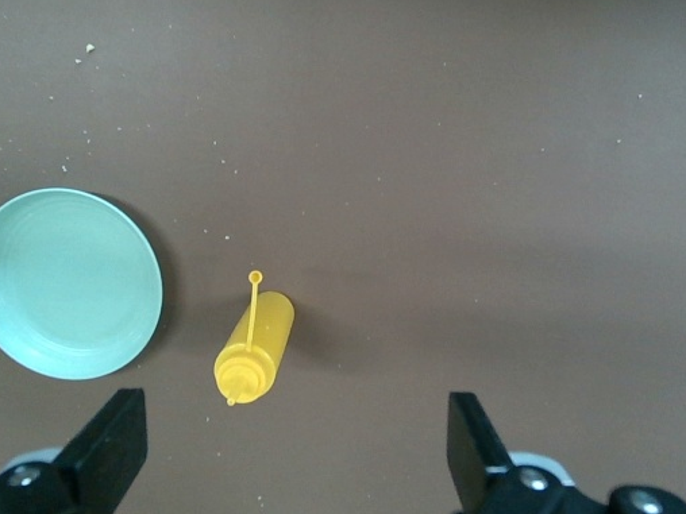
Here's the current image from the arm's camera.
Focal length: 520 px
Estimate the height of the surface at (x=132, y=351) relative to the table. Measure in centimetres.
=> 2.3
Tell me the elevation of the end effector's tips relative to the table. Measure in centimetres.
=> 36.5
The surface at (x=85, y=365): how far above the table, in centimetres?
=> 1.8
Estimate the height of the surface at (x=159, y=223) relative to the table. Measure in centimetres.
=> 0.0
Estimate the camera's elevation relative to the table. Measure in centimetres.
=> 51.7
